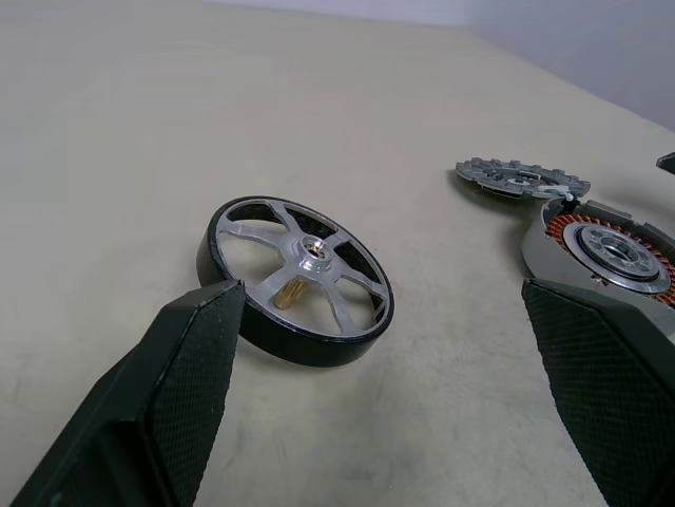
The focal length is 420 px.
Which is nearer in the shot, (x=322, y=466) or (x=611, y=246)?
(x=322, y=466)

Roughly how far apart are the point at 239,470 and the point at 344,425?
0.123 ft

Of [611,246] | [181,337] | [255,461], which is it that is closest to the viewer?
[181,337]

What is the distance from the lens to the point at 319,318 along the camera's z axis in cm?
16.9

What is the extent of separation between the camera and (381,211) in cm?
24.9

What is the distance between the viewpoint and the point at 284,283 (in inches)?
5.63

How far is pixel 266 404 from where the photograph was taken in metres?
0.14

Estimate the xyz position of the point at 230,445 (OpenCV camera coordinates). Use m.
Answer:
(-0.033, 0.059, 0.128)

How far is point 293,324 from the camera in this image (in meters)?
0.13

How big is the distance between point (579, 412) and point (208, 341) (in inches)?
2.84

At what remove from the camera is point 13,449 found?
113mm

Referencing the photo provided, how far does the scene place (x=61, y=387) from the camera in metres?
0.13

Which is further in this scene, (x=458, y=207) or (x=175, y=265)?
(x=458, y=207)

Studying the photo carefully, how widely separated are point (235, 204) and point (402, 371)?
0.10 m

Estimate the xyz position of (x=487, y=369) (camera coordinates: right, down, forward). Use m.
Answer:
(0.064, 0.048, 0.176)

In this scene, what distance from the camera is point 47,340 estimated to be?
0.14m

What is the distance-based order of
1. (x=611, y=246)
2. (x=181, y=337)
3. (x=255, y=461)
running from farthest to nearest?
(x=611, y=246)
(x=255, y=461)
(x=181, y=337)

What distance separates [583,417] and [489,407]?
8.9 cm

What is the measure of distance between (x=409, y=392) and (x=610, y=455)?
9.2 cm

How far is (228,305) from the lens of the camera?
0.09 m

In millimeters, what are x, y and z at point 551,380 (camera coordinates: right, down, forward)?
(47, 27, 91)

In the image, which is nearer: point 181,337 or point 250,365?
point 181,337

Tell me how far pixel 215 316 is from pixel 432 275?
153 millimetres
